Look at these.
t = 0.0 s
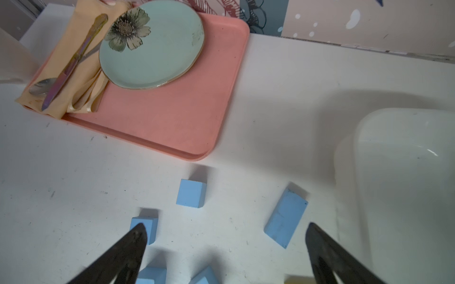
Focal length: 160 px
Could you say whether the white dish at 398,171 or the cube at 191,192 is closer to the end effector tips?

The cube.

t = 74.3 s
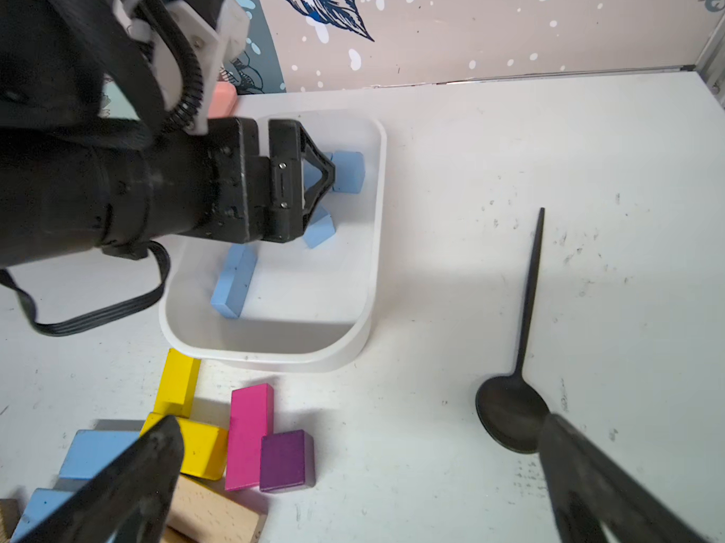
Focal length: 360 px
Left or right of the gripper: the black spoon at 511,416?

Right.

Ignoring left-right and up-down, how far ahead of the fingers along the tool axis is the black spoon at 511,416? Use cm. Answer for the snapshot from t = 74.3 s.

10 cm.

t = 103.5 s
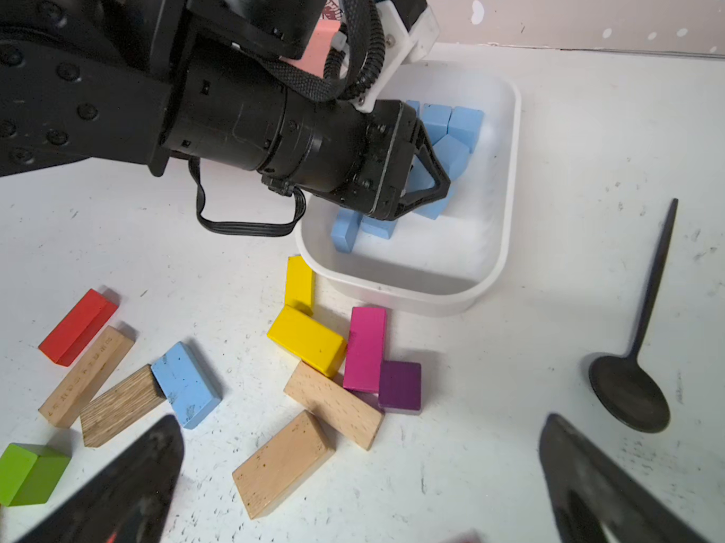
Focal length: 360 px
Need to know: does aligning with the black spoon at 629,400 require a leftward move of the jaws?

No.

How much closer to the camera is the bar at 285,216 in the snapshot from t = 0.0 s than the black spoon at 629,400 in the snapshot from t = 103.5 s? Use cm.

4 cm.

